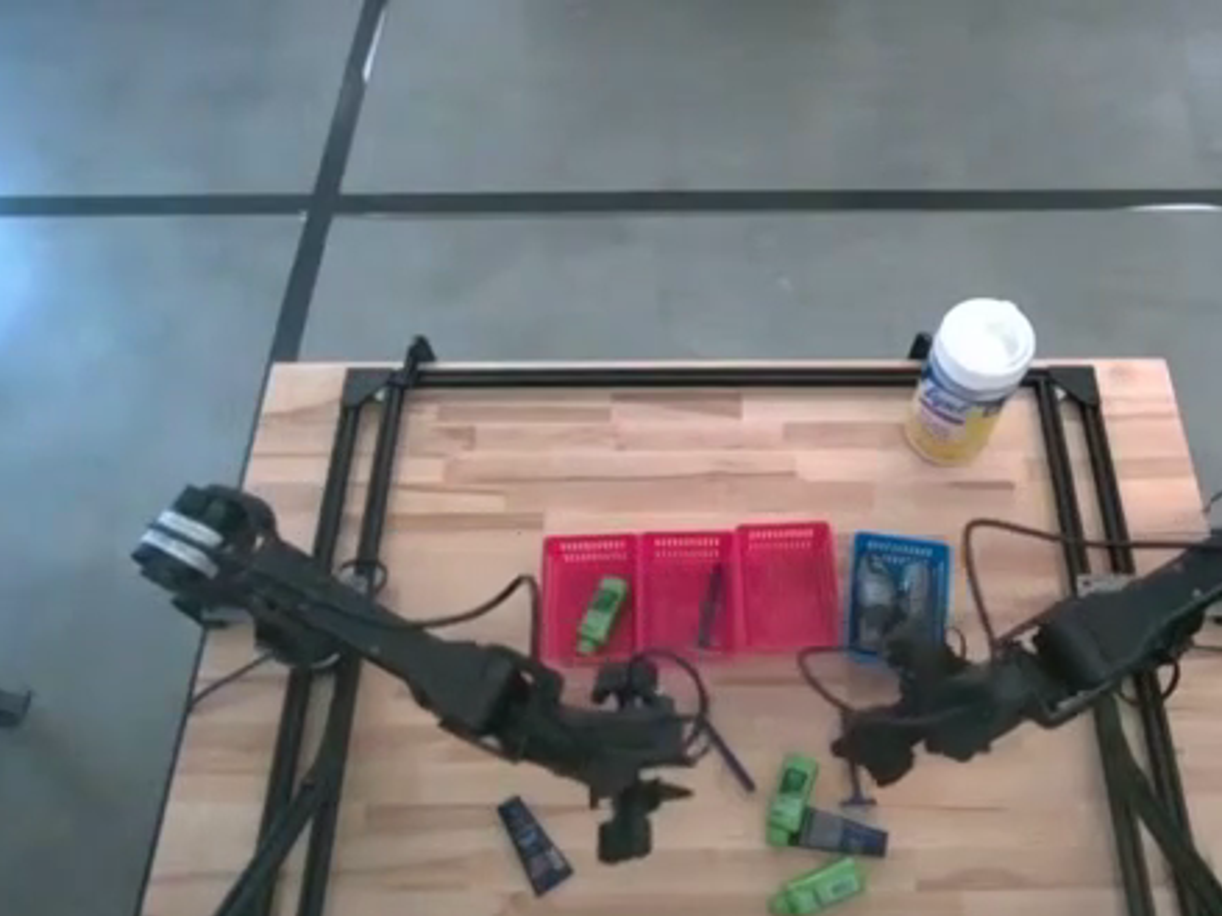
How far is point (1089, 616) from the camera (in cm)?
69.4
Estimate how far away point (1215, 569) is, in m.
0.672
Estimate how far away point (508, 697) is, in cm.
71.7
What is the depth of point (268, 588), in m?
0.643
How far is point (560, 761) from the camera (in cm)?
68.8
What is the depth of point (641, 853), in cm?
75.5
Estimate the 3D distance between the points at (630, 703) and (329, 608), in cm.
27.1
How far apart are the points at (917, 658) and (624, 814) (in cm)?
28.9
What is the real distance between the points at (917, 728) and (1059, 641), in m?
0.160
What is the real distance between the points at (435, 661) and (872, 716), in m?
0.365
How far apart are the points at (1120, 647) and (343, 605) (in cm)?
59.4
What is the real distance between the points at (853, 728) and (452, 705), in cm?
33.4
